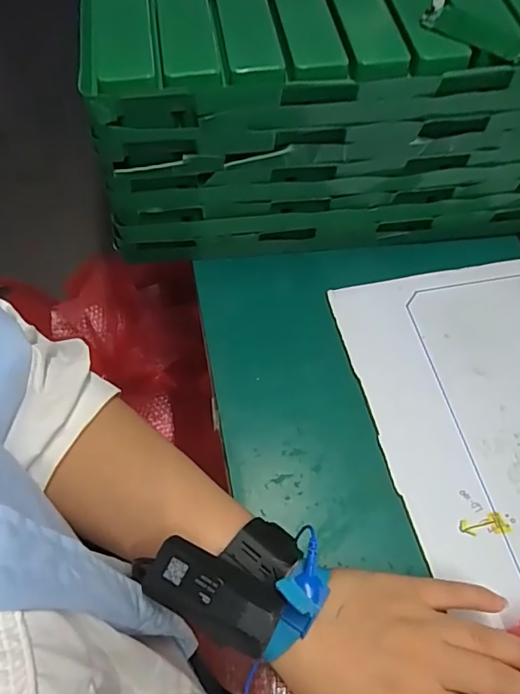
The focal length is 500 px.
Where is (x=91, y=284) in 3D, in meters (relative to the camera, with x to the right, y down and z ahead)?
(-0.391, -0.129, 1.166)

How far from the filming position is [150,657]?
23.9 centimetres

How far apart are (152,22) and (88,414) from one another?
307 millimetres

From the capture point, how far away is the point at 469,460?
35.7 cm

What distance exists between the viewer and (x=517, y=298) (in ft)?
1.451

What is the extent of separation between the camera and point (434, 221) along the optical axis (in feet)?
1.488

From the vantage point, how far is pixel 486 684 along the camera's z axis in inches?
9.40

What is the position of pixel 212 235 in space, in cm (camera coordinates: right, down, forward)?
(-4.1, -8.7, 43.0)

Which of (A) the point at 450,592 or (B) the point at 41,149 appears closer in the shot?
(A) the point at 450,592

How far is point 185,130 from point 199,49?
0.401ft

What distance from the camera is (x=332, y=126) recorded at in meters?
0.363

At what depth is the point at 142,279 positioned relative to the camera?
1158 mm

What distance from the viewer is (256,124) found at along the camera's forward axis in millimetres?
351

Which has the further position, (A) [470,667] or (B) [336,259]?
(B) [336,259]

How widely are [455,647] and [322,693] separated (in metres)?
0.073

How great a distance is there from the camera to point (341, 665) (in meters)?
0.241

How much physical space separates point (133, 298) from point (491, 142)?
0.922 meters

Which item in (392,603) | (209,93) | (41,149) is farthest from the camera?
(41,149)

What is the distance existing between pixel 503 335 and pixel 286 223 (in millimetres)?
200

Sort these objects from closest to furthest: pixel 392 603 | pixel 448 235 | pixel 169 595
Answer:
1. pixel 169 595
2. pixel 392 603
3. pixel 448 235

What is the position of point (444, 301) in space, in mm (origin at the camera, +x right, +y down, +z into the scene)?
(155, -34, 438)

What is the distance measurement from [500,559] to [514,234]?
30.1 cm
